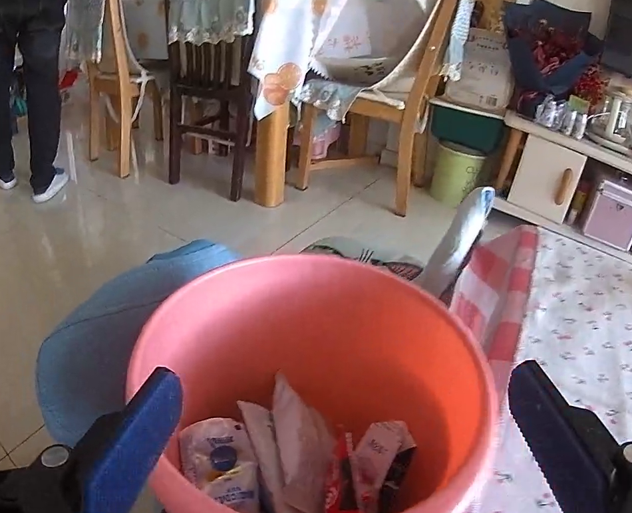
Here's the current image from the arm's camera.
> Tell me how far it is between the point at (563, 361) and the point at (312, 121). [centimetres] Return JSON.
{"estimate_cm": 135.2}
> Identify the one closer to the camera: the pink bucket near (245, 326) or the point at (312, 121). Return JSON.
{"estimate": "pink bucket near (245, 326)"}
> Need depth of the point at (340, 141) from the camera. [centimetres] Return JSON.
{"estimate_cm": 199.7}
